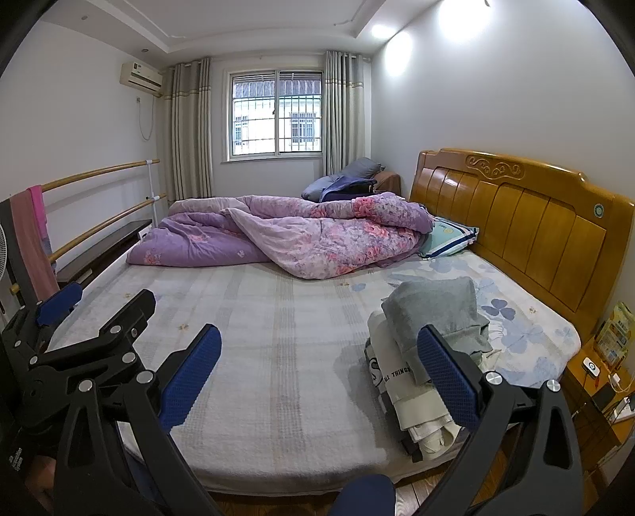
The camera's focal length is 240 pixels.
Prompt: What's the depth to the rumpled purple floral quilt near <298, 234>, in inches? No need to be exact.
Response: About 44 inches

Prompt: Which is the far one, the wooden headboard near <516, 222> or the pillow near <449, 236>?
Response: The pillow

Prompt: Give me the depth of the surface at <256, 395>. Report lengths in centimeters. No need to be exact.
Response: About 48 centimeters

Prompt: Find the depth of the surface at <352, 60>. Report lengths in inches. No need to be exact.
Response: About 107 inches

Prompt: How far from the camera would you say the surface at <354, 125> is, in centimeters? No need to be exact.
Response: About 320 centimeters

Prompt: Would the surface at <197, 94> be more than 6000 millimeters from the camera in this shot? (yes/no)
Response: No

